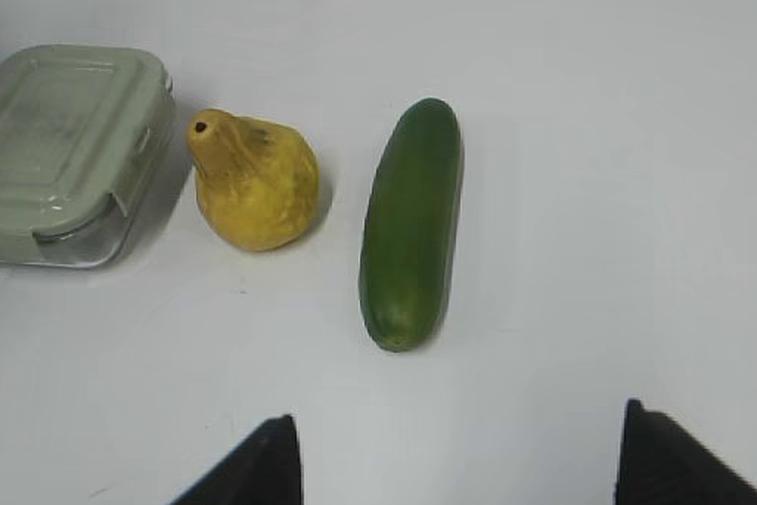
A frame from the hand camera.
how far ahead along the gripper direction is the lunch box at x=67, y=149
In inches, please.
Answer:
It's 11.4 inches.
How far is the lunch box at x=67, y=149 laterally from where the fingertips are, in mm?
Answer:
Best guess: 201 millimetres left.
